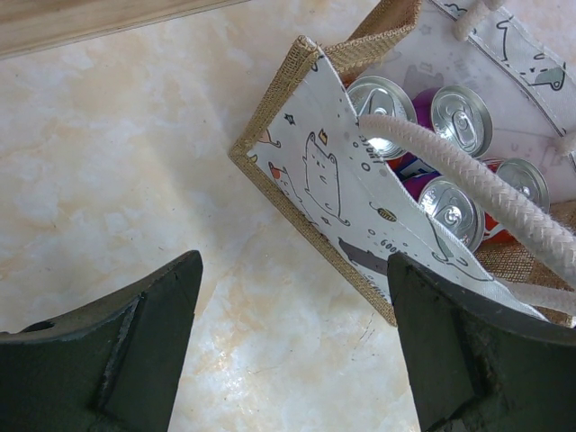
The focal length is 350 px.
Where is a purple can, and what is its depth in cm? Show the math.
Pixel: (453, 112)
Endpoints: (422, 93), (492, 135)
Apparent span = sqrt((492 - 422)^2 + (135 - 93)^2) = 82 px
Real span ≈ 5.8 cm
Depth = focal length * real span / apparent span = 350 * 5.8 / 82 = 24.8 cm
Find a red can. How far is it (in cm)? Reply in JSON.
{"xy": [518, 173], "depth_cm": 24.9}
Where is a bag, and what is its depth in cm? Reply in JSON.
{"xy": [302, 150], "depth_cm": 21.2}
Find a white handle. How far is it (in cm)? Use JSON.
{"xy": [544, 238], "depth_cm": 8.8}
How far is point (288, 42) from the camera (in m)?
0.334
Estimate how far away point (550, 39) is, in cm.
46.7
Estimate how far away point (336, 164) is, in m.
0.191
